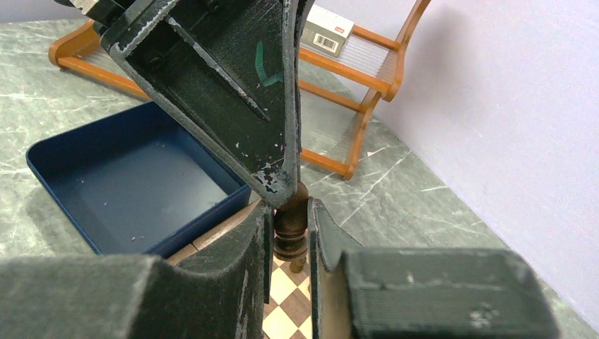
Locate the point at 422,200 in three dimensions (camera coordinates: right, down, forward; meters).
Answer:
(0.199, 0.056, 0.520)

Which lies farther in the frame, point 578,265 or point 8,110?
point 578,265

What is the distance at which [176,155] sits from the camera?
1.435 ft

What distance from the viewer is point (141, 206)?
377mm

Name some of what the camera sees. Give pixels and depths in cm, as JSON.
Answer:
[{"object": "blue tray", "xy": [141, 184], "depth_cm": 39.5}]

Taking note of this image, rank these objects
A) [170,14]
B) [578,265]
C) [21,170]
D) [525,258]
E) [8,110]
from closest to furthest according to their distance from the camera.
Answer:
[170,14] < [21,170] < [8,110] < [578,265] < [525,258]

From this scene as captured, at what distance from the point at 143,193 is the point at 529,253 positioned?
59.0 centimetres

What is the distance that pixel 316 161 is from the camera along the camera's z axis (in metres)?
0.476

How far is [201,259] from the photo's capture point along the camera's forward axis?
0.078 metres

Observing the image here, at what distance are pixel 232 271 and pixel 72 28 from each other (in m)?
0.681

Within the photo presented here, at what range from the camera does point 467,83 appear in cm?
48.6

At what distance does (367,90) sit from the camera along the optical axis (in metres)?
0.628

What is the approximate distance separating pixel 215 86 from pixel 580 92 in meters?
0.476

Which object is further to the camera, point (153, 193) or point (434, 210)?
point (434, 210)

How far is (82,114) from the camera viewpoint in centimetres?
43.7

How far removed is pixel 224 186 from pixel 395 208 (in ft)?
0.882

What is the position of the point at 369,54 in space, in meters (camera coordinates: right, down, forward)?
(0.105, -0.187, 0.502)

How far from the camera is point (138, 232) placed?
35.7 cm
